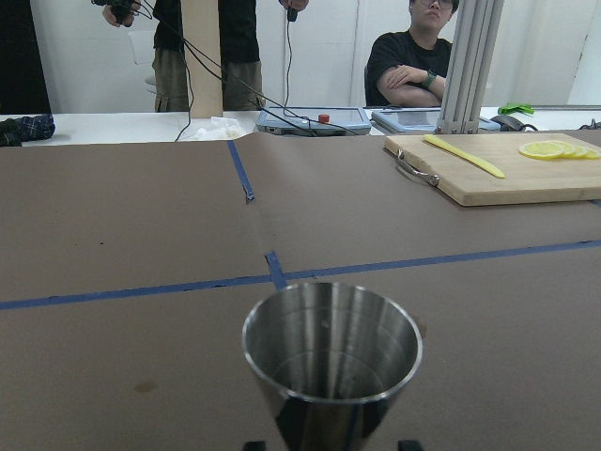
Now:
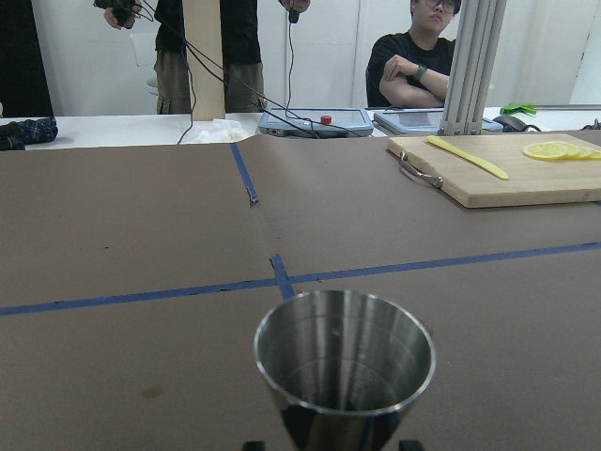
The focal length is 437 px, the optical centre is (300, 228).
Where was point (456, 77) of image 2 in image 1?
[454, 76]
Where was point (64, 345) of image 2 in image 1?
[58, 339]
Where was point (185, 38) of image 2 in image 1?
[183, 37]
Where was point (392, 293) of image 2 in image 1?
[385, 289]
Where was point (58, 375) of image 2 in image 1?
[52, 369]
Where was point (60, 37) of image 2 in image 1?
[58, 34]
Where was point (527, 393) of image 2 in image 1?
[519, 388]
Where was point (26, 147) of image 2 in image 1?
[23, 144]
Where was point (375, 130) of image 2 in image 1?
[372, 128]
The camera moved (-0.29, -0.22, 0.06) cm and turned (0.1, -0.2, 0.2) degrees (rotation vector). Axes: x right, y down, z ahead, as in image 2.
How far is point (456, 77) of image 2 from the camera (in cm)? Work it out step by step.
Match in image 1: (454, 76)
Lens distortion: small
Without the rotation = (454, 76) rotated by (-0.1, 0.2, -0.2) degrees = (455, 76)
Shift in x = 455 - 456 = -1 px, too small to triangulate
Depth ≈ 71.0 cm
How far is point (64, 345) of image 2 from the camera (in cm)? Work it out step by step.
Match in image 1: (58, 339)
Lens distortion: small
Without the rotation = (58, 339) rotated by (-0.1, 0.2, -0.2) degrees = (60, 340)
Shift in y = 340 - 345 = -5 px, too small to triangulate
Depth ≈ 27.9 cm
